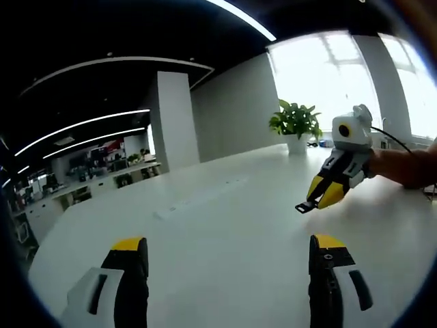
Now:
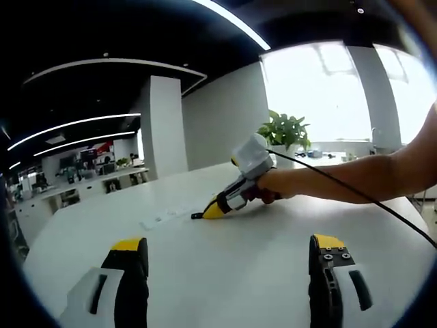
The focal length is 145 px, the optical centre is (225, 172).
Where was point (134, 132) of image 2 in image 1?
[144, 128]
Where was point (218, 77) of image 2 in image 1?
[226, 70]
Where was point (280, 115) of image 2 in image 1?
[290, 104]
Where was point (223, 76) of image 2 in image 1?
[231, 68]
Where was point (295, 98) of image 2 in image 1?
[304, 88]
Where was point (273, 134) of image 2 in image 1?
[284, 124]
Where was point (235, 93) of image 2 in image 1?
[244, 84]
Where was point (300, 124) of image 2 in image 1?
[311, 112]
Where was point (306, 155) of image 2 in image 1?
[318, 145]
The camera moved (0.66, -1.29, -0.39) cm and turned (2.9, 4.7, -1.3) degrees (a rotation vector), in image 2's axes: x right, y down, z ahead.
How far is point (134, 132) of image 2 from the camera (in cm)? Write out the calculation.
Same point in image 1: (144, 128)
Lens distortion: too large to triangulate
Estimated depth ≈ 461.6 cm
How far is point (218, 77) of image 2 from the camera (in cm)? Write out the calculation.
Same point in image 1: (226, 70)
Lens distortion: too large to triangulate
Estimated depth ≈ 265.1 cm
